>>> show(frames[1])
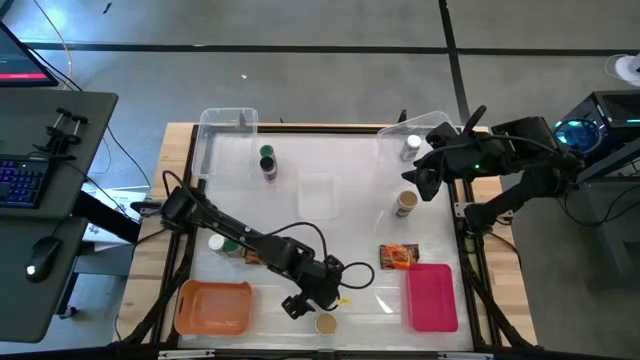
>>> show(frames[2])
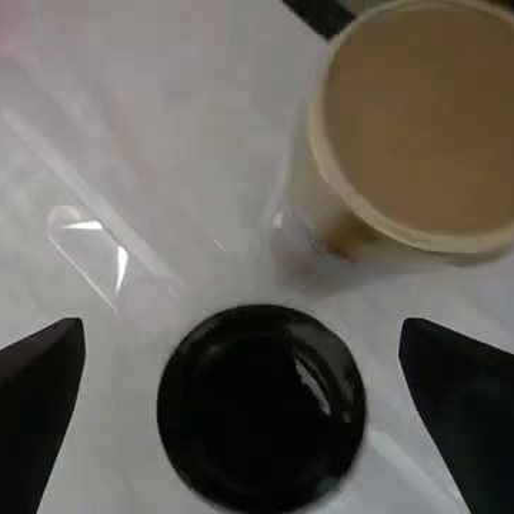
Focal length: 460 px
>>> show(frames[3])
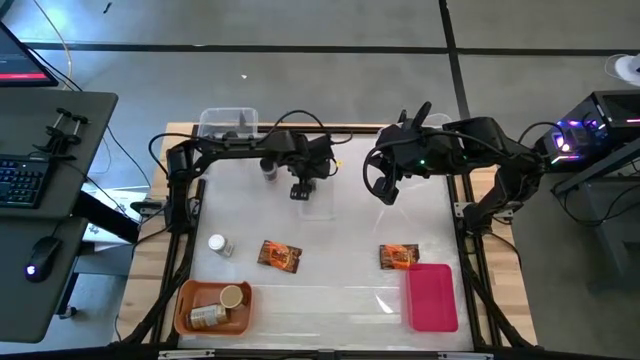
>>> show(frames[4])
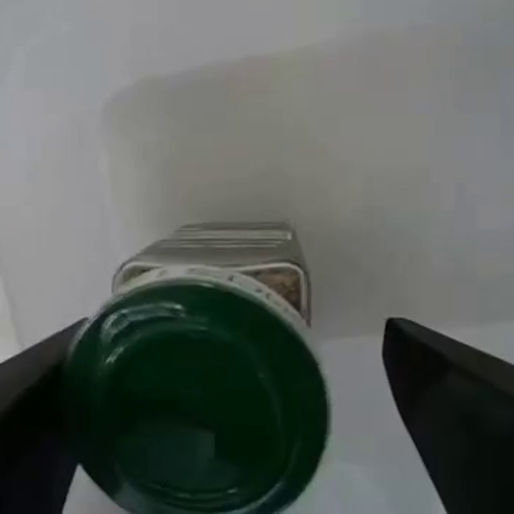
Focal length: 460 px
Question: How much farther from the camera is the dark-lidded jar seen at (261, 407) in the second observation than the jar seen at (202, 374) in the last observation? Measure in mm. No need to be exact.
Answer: 120

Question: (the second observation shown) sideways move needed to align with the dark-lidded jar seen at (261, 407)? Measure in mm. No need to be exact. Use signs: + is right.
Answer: 13

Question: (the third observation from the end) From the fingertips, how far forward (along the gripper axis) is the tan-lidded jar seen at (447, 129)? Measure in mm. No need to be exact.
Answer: 8

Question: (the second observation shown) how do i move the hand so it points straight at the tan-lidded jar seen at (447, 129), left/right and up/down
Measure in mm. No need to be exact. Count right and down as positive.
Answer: (43, -48)

